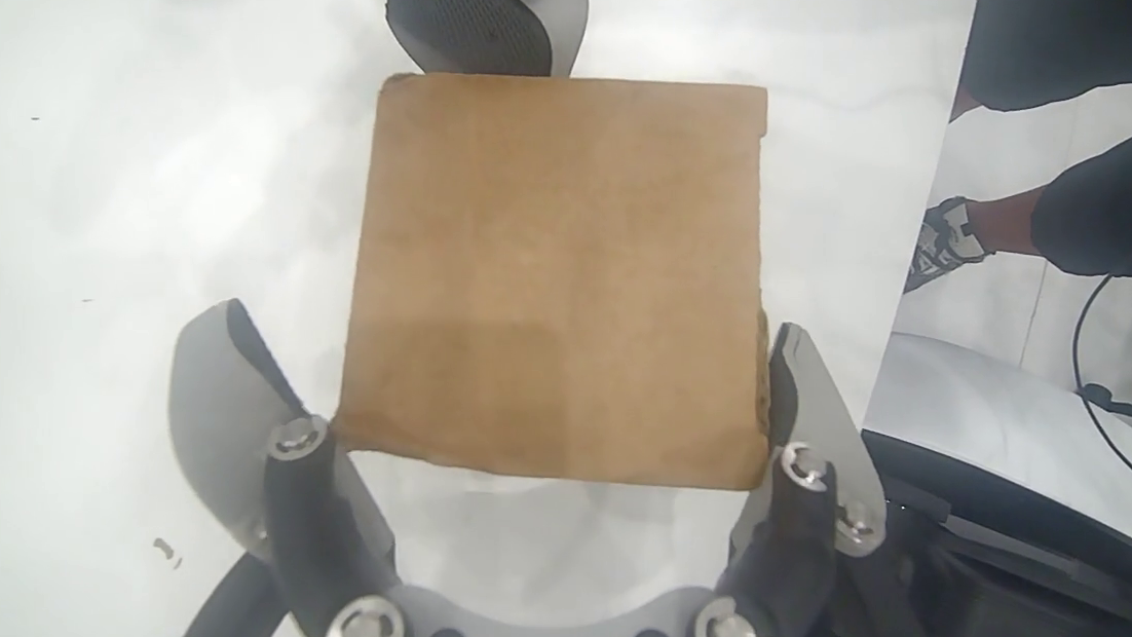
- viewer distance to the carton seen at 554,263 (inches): 3.9
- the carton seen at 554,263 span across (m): 0.081
